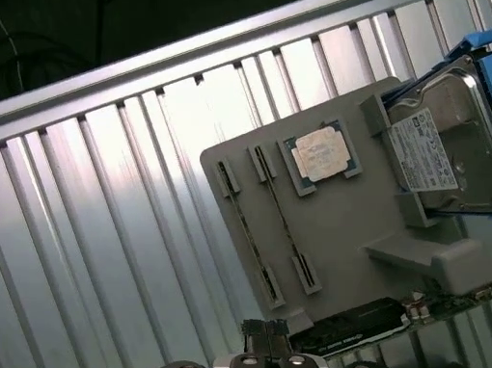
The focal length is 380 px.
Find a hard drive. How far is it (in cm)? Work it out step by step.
Position in the image: (460, 147)
Endpoints: (434, 72), (484, 213)
Size in the image = sqrt((484 - 434)^2 + (213 - 72)^2) = 150 px
True size ≈ 10.1 cm
Distance from the camera = focal length * true size / size in the image = 380 * 10.1 / 150 = 25.6 cm
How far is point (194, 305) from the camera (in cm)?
36.7
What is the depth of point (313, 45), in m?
0.37
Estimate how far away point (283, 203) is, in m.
0.36
